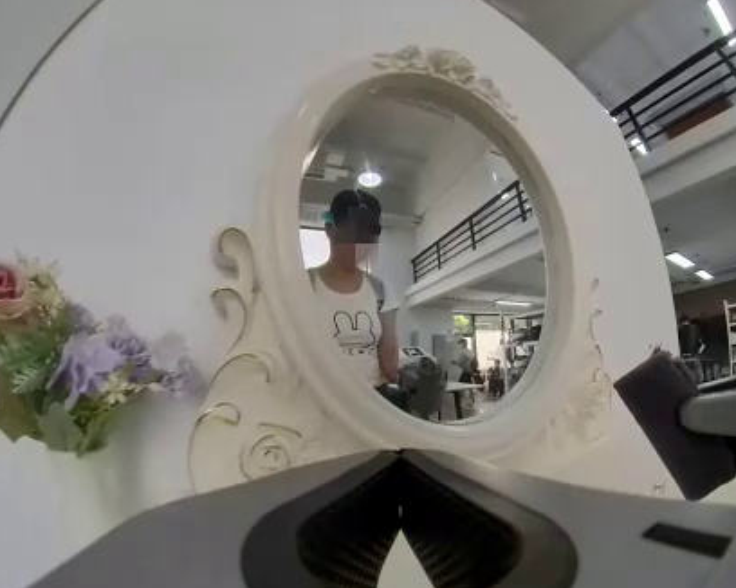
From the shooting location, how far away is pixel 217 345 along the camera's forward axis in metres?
0.255

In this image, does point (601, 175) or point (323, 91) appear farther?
point (601, 175)

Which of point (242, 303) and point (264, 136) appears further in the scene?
point (264, 136)

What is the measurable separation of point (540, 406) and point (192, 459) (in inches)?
17.07

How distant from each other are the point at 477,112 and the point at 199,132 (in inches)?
19.40

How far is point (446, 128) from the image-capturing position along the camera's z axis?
47.5 cm

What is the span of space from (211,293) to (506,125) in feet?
1.902

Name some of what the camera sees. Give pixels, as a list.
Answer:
- shared mirror (424, 293)

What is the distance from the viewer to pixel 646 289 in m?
0.559

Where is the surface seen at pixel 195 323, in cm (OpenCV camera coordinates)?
(-17.9, 2.9, 26.1)

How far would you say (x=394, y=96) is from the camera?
43.5 centimetres

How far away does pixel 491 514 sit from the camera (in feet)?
0.158

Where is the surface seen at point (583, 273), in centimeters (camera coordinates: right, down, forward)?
(39.4, -4.4, 41.2)

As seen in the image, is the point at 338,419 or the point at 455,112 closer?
the point at 338,419

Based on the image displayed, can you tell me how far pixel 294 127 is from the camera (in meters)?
0.316

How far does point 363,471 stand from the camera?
8.4 centimetres

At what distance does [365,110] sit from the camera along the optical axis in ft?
1.360

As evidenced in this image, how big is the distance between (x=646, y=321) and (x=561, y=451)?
0.514 metres
